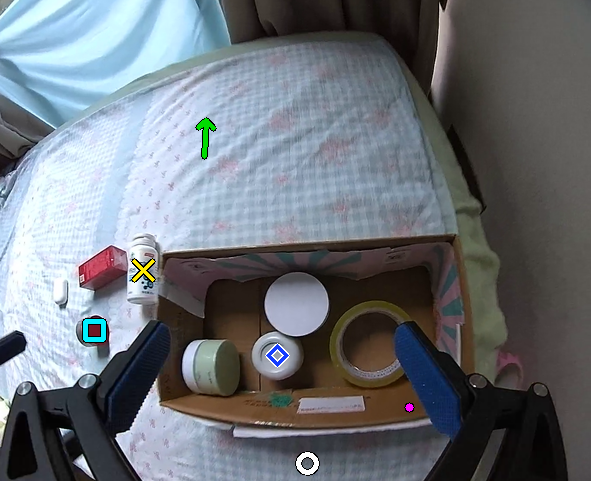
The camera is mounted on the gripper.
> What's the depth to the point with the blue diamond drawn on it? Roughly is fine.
27 centimetres
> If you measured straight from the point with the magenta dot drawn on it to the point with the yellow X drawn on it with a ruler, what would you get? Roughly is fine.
38 centimetres
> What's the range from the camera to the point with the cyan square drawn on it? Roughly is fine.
33 centimetres
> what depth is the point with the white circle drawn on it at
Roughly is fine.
25 centimetres
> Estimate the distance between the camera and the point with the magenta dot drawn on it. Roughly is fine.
19 centimetres
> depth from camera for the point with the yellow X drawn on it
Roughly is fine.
34 centimetres
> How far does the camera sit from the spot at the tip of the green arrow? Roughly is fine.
46 centimetres
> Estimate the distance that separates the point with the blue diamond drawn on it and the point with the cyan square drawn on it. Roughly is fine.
33 centimetres
